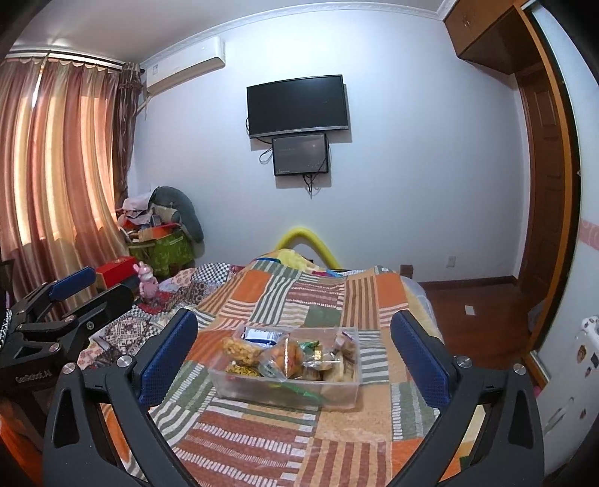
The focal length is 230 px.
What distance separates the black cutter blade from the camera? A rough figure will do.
no black cutter blade in view
